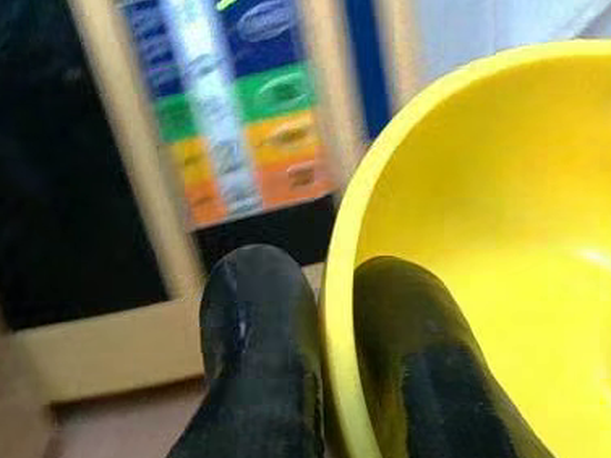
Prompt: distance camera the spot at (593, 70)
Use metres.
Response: It's 0.124 m away.

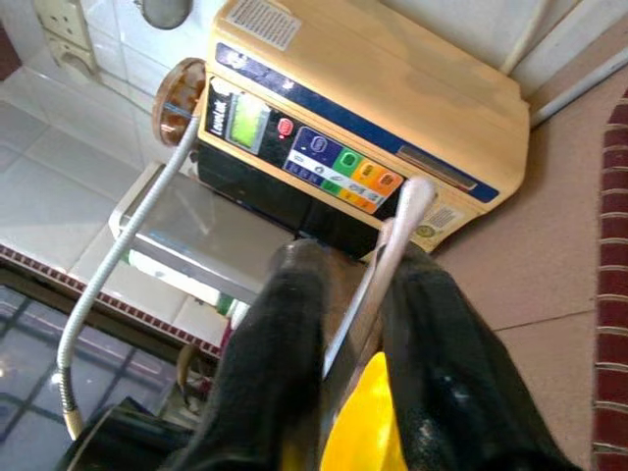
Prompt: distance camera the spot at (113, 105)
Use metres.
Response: It's 0.743 m away.

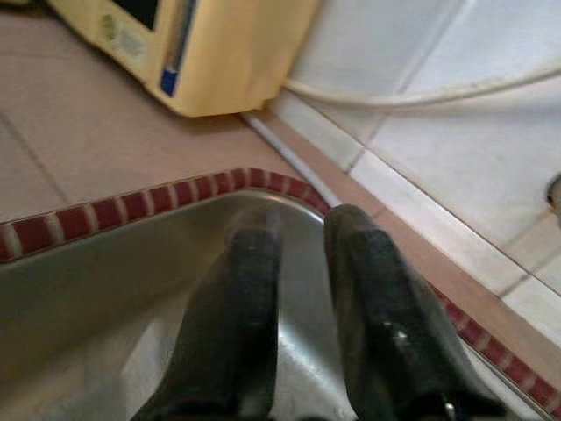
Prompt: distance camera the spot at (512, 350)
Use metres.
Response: It's 0.274 m away.

